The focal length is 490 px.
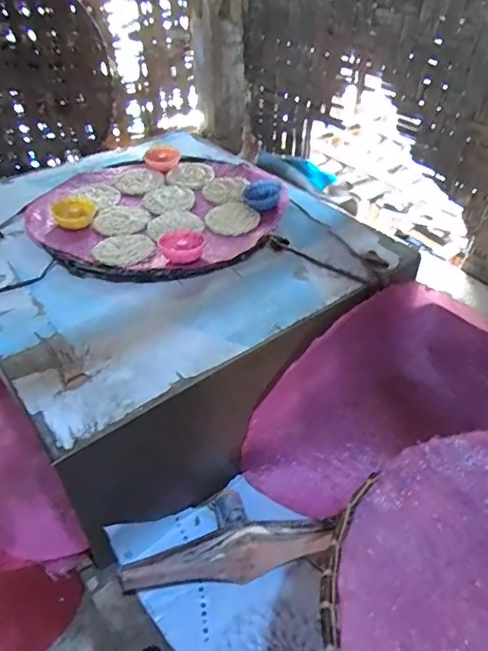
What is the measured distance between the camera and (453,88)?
0.79 meters

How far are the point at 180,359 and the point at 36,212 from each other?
1.233 ft

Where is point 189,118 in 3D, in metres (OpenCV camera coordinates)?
(-0.131, -0.502, 1.190)

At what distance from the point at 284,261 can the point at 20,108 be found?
0.71 metres

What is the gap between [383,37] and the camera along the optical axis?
0.84 meters

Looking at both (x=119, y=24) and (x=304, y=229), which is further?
(x=119, y=24)

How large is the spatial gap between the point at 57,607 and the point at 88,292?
3.212 ft

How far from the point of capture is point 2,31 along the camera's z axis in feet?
2.86

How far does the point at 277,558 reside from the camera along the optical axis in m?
0.58

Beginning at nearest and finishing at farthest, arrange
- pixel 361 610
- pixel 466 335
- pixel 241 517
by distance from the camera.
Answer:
pixel 361 610, pixel 241 517, pixel 466 335

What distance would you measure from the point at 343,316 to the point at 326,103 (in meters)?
0.60

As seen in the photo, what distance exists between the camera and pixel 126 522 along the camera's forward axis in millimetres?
558

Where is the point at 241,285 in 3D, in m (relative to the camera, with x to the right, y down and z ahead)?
(-0.004, -0.050, 0.620)

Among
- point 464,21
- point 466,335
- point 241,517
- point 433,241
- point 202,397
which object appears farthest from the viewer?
point 433,241

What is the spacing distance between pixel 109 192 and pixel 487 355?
1.975 feet

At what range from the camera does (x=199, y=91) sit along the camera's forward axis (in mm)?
1142

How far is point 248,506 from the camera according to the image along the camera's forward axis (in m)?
0.66

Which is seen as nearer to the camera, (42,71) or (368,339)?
(368,339)

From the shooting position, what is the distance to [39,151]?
1.02 m

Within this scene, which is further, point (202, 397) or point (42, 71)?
point (42, 71)

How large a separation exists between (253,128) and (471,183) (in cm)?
55.7

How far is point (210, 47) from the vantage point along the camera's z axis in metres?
1.07

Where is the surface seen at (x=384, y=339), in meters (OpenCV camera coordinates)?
(0.193, 0.020, 0.682)
